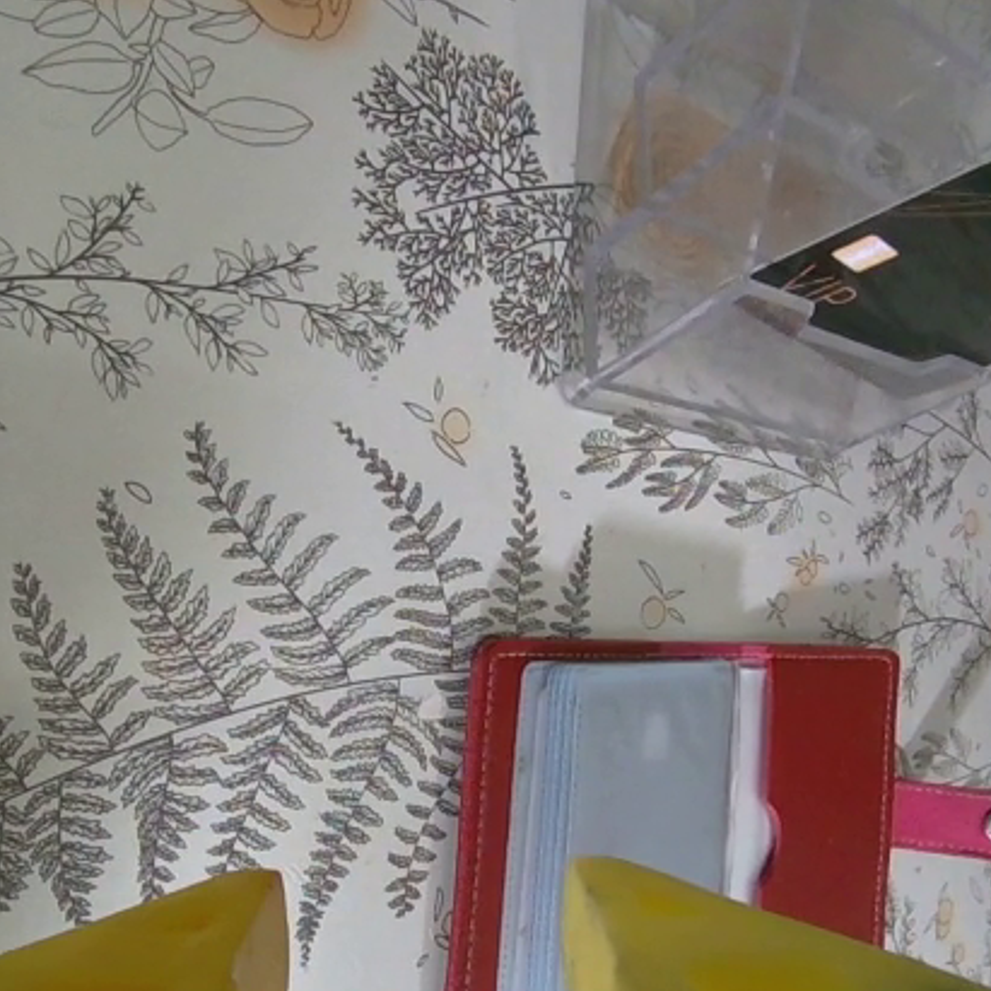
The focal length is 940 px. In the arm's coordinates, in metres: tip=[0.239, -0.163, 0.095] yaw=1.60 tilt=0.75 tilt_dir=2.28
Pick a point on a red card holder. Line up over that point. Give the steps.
Red card holder: pixel (842, 811)
Going straight down, the gripper lands at: (145, 766)
Offset right in the image ≈ 0.196 m
Offset up in the image ≈ -0.040 m
Image right, in the arm's axes = (cos(yaw), sin(yaw)) = (cos(1.60), sin(1.60)) = (-0.029, 1.000)
Image up, in the arm's axes = (-sin(yaw), cos(yaw)) = (-1.000, -0.029)
Move = offset right · image right + offset up · image up = 0.196 · (-0.029, 1.000) + (-0.040) · (-1.000, -0.029) = (0.034, 0.197) m
New position = tip + move = (0.239, -0.163) + (0.034, 0.197) = (0.273, 0.034) m
Distance to move = √(0.034² + 0.197²) = 0.200 m
Lined up before moving (within 0.02 m)? 0.200 ≥ 0.02, so no
